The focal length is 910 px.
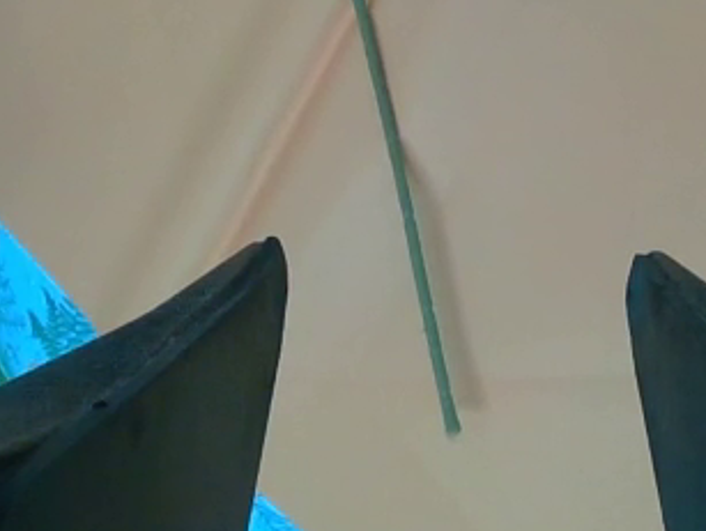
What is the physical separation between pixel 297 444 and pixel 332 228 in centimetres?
10.7

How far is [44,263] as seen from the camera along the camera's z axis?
0.504 meters

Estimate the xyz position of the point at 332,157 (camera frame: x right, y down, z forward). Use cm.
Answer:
(-0.8, -4.7, 38.8)

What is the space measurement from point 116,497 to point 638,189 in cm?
27.1

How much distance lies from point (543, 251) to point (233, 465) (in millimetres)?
242

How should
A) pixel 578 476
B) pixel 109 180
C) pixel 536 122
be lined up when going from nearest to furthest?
pixel 536 122 → pixel 578 476 → pixel 109 180

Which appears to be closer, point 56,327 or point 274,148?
point 274,148

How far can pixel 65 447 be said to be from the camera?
0.075 m

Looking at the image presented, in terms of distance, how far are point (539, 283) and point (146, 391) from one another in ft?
0.906

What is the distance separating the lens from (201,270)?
0.444 meters

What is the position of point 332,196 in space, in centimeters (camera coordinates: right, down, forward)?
(-0.8, -3.0, 39.4)

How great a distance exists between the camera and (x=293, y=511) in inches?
17.71

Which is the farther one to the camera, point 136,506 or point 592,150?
point 592,150

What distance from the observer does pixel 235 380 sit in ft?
0.406

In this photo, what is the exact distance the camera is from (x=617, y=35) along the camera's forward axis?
0.311m

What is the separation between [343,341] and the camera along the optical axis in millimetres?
409

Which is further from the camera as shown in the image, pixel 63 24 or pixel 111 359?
pixel 63 24

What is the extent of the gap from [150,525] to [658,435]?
0.071 meters

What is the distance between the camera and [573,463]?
1.193 feet

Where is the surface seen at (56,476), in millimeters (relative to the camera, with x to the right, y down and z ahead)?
(-22, 16, 73)

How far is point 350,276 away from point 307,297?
2.7 cm

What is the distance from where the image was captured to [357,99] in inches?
14.76

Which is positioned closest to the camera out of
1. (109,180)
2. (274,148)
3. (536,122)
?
(536,122)
